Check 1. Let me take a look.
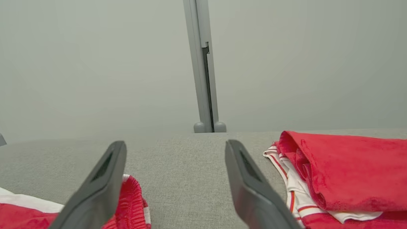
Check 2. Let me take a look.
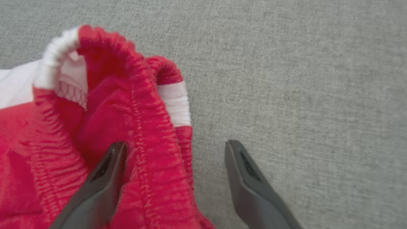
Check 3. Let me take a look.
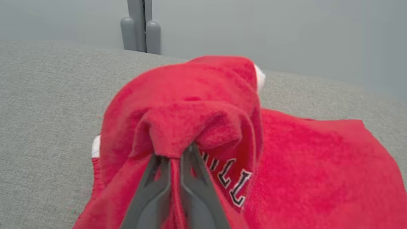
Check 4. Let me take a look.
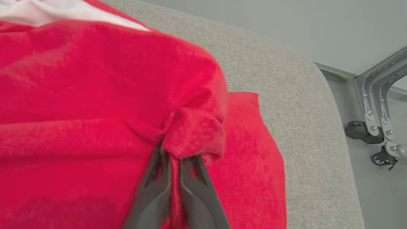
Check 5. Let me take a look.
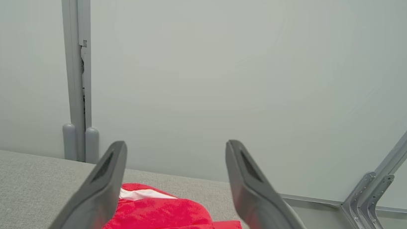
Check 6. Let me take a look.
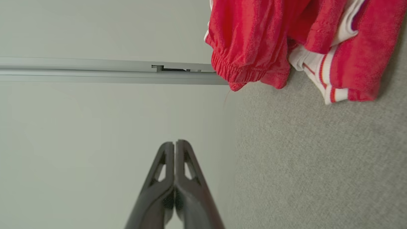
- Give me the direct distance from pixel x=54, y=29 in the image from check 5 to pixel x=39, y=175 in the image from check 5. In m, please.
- 0.396 m.
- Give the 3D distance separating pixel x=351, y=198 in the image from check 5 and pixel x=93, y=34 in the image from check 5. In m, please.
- 1.044 m.
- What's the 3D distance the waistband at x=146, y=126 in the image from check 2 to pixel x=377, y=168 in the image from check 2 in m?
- 0.092 m.
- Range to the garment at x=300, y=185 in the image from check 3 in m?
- 0.219 m.
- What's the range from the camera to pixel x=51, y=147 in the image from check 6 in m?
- 0.728 m.
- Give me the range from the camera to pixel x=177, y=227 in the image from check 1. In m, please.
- 0.265 m.
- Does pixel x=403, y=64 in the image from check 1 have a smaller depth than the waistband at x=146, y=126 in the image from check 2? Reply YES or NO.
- NO.
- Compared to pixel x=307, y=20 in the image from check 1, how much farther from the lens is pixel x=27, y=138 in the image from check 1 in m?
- 0.326 m.
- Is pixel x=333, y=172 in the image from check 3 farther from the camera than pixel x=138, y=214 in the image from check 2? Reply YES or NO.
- YES.
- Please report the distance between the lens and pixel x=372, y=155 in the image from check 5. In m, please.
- 0.895 m.
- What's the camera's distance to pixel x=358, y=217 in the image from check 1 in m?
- 0.240 m.
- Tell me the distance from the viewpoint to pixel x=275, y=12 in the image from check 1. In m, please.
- 0.695 m.
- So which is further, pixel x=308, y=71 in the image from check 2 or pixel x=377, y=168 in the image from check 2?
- Pixel x=308, y=71 in the image from check 2.
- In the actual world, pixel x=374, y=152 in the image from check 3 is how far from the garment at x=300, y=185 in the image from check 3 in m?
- 0.106 m.
